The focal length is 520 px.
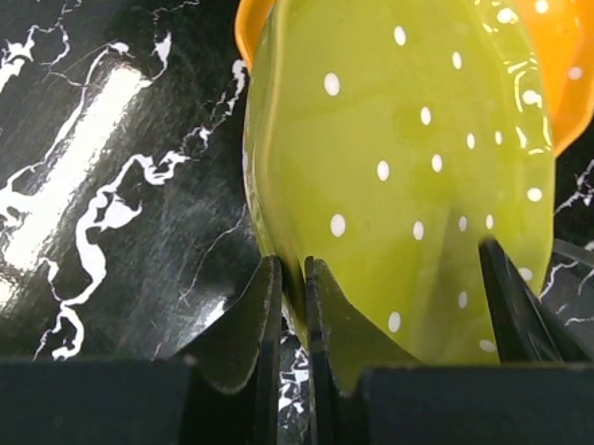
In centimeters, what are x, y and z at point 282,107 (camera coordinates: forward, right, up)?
(16.6, -0.5, 3.7)

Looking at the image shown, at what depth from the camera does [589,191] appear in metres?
0.313

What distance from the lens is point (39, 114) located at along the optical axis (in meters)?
0.249

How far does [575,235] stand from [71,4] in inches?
12.15

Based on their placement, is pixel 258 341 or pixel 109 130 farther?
pixel 109 130

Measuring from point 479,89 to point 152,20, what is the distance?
0.509ft

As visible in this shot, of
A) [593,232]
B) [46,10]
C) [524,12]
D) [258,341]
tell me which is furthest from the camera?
[593,232]

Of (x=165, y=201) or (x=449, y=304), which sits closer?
(x=449, y=304)

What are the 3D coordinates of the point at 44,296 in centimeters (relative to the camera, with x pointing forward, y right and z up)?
(27.1, -13.0, -3.8)

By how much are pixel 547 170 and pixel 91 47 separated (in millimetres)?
218

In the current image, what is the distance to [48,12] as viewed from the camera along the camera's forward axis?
0.239 meters

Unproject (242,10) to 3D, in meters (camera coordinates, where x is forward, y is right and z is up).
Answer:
(0.231, -0.025, 0.096)

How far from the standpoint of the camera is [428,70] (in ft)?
0.665

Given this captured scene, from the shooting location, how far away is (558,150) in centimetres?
27.5

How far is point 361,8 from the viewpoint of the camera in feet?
0.603

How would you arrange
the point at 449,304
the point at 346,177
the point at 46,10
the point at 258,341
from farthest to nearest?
1. the point at 46,10
2. the point at 449,304
3. the point at 346,177
4. the point at 258,341

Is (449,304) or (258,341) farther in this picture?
(449,304)

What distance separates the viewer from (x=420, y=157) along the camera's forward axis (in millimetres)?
202

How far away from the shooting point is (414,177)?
0.201 metres

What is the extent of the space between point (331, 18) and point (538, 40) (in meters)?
0.154

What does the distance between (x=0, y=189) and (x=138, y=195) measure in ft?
0.213

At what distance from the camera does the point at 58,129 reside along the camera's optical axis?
25.2 cm

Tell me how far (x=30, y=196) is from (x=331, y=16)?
0.175 meters
